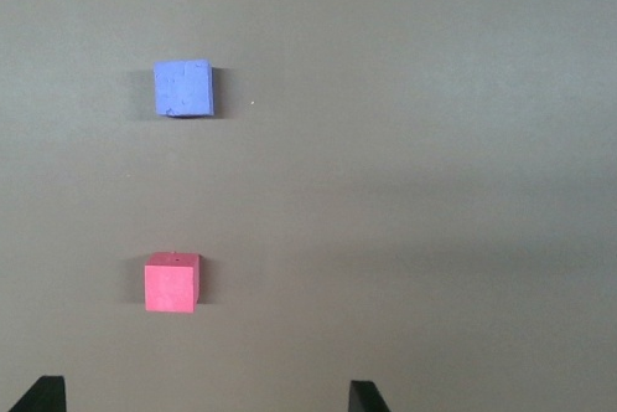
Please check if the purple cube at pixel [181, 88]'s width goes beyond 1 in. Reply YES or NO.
YES

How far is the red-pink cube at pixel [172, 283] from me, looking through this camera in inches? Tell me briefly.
23.1 in from the camera.

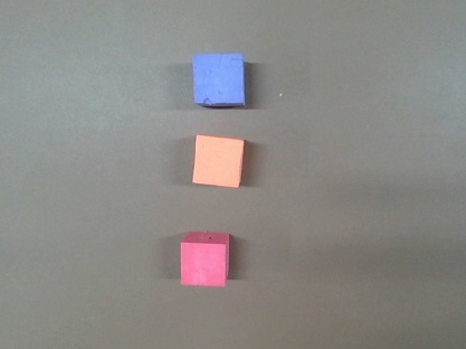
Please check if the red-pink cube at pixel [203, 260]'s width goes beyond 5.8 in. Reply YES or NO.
NO

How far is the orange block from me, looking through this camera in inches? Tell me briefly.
21.6 in from the camera.

